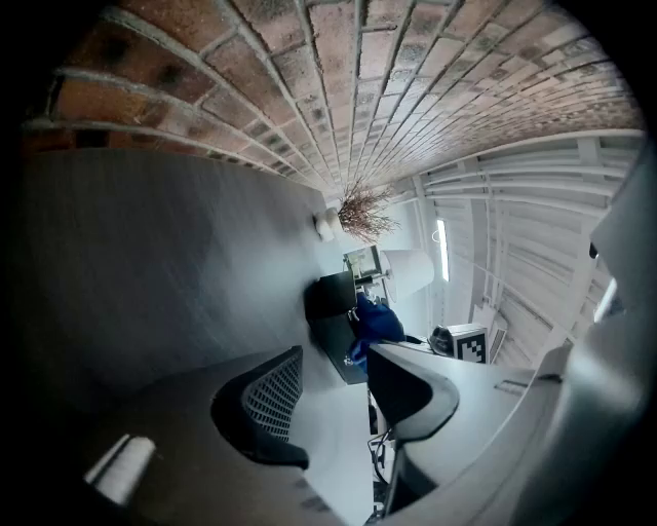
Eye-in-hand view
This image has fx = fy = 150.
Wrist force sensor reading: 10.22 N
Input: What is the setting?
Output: An indoor room
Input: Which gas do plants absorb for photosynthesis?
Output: Plants absorb carbon dioxide for photosynthesis.
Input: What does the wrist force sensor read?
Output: The wrist force sensor reads 10.22 N.
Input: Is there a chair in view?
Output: Yes, there is.
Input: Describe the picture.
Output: A sideways fisheye view shows a room with a brick wall, dark chairs, a white lampshade, dried branches in a white vase and a bright blue item.
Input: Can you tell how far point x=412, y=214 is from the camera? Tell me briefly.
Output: Close to 3.463 meters.
